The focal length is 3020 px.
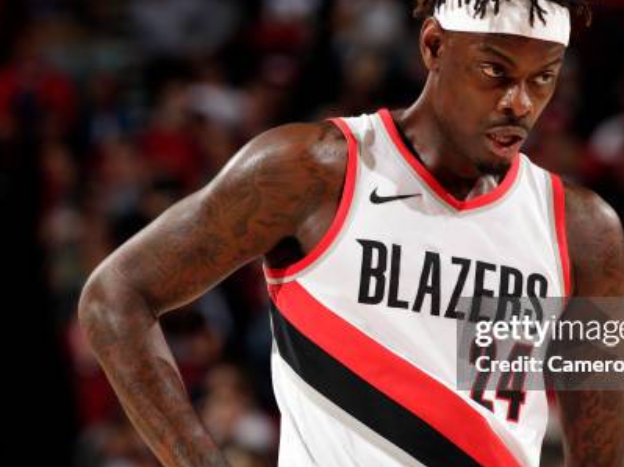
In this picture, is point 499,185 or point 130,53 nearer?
point 499,185

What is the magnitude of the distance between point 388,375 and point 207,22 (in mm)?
16101

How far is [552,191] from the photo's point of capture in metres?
7.26

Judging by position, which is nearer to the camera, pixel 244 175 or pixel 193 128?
pixel 244 175

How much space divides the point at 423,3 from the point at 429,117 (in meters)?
0.31

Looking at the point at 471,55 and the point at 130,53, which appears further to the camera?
the point at 130,53

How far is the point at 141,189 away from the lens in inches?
739

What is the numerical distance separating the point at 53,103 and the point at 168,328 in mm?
4250

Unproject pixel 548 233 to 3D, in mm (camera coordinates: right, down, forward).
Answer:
(556, 0, 7112)

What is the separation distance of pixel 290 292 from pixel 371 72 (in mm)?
12885

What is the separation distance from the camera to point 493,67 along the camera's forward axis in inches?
267

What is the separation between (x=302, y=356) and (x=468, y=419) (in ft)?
1.30

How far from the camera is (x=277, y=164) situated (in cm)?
675

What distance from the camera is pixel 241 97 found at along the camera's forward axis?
21.5m

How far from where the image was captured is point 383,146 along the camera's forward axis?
7.05 meters

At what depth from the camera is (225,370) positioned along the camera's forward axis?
15878 millimetres

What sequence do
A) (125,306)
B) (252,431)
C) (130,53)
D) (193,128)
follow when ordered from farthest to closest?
(130,53) > (193,128) > (252,431) > (125,306)

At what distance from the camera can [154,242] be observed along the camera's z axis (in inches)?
266

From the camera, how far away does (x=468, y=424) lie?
264 inches

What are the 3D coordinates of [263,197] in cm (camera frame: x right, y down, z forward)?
(-11, -8, 673)

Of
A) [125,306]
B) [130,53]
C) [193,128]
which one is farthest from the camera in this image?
[130,53]

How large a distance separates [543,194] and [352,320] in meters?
0.76

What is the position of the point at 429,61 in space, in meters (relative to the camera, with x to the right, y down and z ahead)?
(0.28, -0.41, 7.15)
